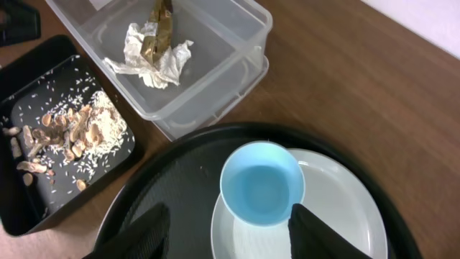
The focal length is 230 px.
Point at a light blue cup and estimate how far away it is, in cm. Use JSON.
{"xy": [262, 183], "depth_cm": 25.0}
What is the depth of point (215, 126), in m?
0.316
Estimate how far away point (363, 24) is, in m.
0.380
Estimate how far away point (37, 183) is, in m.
0.333
